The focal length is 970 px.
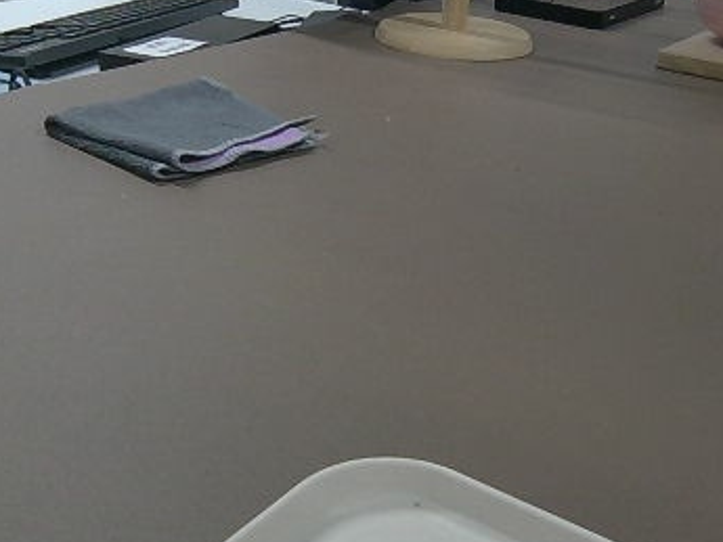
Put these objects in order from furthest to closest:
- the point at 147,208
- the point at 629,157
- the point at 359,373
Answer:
1. the point at 629,157
2. the point at 147,208
3. the point at 359,373

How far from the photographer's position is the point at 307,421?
0.345 meters

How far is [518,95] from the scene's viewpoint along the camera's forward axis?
0.760m

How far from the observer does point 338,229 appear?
500 mm

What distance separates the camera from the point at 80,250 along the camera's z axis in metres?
0.463

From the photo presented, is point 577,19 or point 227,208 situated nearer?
point 227,208

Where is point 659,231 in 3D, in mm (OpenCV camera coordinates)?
(161, -21, 518)

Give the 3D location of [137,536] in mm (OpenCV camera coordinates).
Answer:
(-65, 77, 290)

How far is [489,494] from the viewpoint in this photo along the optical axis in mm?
287

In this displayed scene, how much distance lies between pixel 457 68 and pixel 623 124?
0.182 metres

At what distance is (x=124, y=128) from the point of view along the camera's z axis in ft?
1.943

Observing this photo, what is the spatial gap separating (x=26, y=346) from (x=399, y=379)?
14.3 centimetres

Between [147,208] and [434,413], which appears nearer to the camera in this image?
[434,413]

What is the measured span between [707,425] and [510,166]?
11.06 inches

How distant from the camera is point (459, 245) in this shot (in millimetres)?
488

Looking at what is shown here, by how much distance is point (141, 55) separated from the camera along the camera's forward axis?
0.940 meters

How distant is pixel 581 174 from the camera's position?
0.593 m

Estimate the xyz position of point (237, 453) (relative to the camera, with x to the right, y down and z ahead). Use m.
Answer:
(-0.041, 0.060, 0.328)

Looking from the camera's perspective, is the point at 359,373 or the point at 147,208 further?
the point at 147,208

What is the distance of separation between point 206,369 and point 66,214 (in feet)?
0.555

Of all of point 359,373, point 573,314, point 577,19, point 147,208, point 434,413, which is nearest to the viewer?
point 434,413

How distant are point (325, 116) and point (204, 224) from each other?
0.682 feet

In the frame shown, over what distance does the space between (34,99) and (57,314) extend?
1.042 ft
